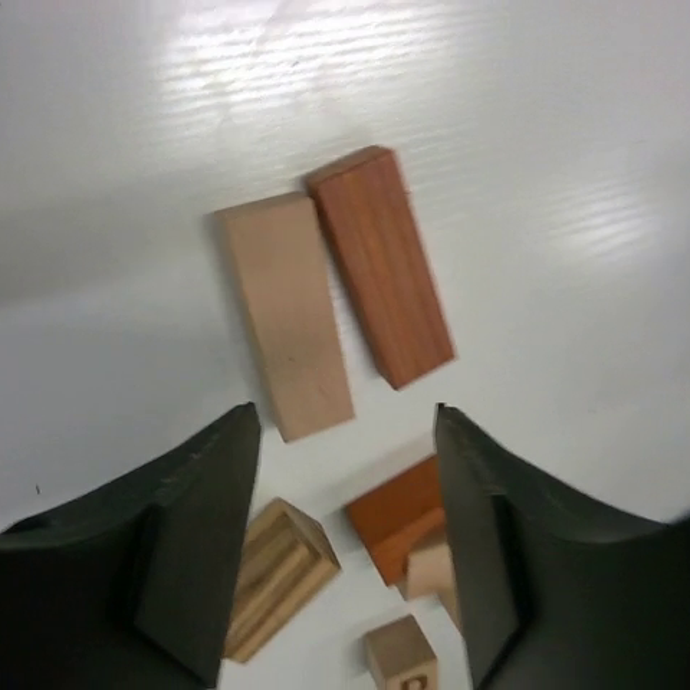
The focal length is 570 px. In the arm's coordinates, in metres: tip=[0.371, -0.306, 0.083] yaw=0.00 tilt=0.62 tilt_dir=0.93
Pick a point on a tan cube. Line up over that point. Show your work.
Tan cube: pixel (400, 654)
Where the gripper would land: (284, 341)
Offset right in the picture ≈ 0.051 m
Offset up in the picture ≈ -0.186 m
Picture right, in the arm's axes = (cos(yaw), sin(yaw)) = (cos(0.00), sin(0.00)) = (1.000, 0.000)
Picture up, in the arm's axes = (-sin(yaw), cos(yaw)) = (0.000, 1.000)
Move = offset right · picture right + offset up · picture up = 0.051 · (1.000, 0.000) + (-0.186) · (0.000, 1.000) = (0.051, -0.186) m
New position = tip + move = (0.371, -0.306) + (0.051, -0.186) = (0.422, -0.492) m
Length of the move = √(0.051² + (-0.186)²) = 0.193 m
Lined up already (within 0.02 m)? 0.193 ≥ 0.02, so no
